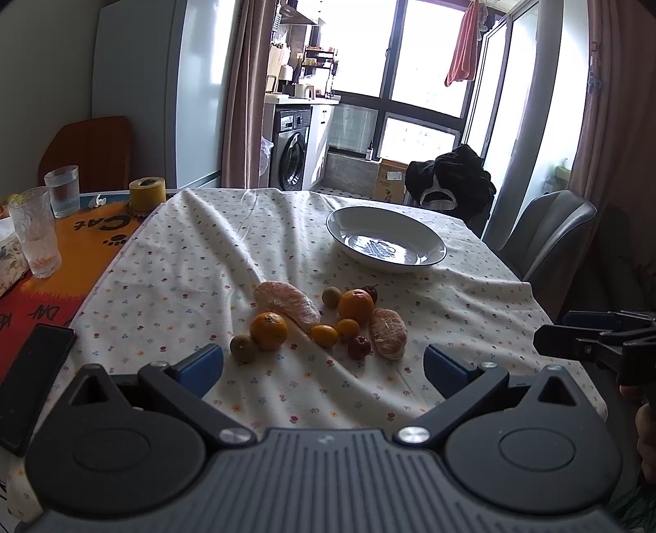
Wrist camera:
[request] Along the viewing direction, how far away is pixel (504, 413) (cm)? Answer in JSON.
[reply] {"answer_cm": 6.0}
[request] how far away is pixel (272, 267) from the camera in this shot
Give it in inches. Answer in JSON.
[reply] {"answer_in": 17.0}
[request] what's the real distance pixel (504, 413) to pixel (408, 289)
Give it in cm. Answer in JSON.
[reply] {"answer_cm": 38.1}
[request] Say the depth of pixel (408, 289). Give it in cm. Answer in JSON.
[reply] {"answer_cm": 43.3}
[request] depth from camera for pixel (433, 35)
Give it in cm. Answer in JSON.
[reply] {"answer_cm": 202.8}
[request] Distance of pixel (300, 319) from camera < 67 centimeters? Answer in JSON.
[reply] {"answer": true}
